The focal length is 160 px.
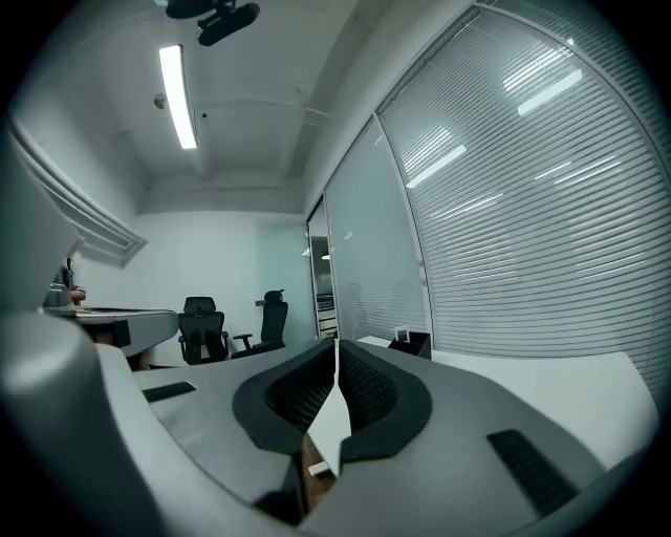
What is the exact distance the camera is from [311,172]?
7.463 ft

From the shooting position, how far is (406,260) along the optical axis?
853mm

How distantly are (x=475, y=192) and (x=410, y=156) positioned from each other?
1.422 ft

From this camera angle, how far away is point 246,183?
2442 millimetres

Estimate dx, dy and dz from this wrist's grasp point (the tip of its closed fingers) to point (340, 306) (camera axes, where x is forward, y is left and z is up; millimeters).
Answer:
(1521, -26, -379)

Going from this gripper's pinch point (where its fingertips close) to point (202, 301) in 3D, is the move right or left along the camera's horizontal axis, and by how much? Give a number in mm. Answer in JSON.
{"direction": "left", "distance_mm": 1438}

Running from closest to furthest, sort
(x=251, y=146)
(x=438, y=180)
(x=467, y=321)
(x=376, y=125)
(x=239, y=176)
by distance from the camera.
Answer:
1. (x=467, y=321)
2. (x=438, y=180)
3. (x=376, y=125)
4. (x=251, y=146)
5. (x=239, y=176)

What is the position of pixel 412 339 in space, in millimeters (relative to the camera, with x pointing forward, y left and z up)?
(570, -296, -296)

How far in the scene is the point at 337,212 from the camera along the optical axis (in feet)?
5.228

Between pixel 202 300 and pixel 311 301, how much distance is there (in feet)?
5.095

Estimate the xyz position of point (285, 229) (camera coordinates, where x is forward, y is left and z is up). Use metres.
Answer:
(2.545, 0.880, 0.606)

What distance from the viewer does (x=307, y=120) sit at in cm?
159.8

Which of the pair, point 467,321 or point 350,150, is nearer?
point 467,321

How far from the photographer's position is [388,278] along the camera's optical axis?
99.0 centimetres

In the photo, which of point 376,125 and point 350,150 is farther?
point 350,150

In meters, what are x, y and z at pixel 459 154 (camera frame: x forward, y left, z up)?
(0.512, -0.533, 0.488)

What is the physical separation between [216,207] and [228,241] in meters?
0.678

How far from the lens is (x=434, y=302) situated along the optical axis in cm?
70.2

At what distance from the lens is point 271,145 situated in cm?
211.7

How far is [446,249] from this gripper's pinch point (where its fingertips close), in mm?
740

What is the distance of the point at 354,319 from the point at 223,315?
1.446 m

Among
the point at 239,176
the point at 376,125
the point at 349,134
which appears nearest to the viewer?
the point at 376,125

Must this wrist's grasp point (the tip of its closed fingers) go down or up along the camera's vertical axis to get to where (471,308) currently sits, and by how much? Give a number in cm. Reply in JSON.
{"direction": "down", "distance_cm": 12.9}

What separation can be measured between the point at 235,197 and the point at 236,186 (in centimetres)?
24.7

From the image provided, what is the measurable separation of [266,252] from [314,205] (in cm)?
103.5

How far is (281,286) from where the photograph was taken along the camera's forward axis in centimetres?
237.7

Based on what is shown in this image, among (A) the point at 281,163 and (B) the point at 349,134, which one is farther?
(A) the point at 281,163
